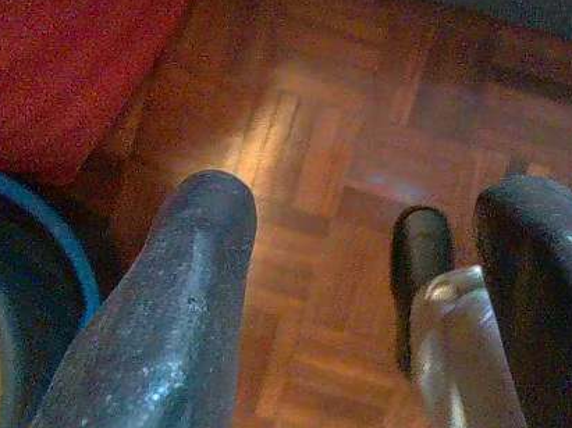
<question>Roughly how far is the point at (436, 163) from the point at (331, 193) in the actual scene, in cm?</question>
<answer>Around 12.7 cm.</answer>
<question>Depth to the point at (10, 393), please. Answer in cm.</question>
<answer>Around 38.8 cm.</answer>
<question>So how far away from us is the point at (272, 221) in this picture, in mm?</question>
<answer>Around 661 mm.</answer>
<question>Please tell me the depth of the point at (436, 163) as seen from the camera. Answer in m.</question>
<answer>Around 0.640 m.</answer>
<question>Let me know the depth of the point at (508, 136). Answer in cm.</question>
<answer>Around 62.9 cm.</answer>
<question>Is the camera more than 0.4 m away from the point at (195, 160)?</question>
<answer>Yes.</answer>
